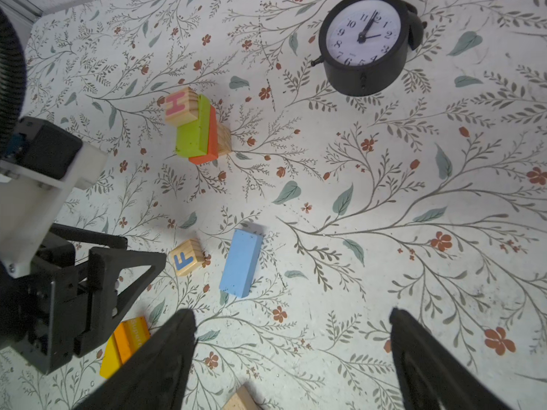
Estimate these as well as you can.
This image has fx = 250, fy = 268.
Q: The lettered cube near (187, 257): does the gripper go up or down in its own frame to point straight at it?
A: down
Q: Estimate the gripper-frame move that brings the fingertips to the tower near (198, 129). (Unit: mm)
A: left 95, up 20, forward 190
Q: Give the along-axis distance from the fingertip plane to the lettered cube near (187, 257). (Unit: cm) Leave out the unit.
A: 15.3
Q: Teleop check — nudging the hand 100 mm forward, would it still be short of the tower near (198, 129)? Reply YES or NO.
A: YES.
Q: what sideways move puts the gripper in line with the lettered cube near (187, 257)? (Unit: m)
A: left 0.117
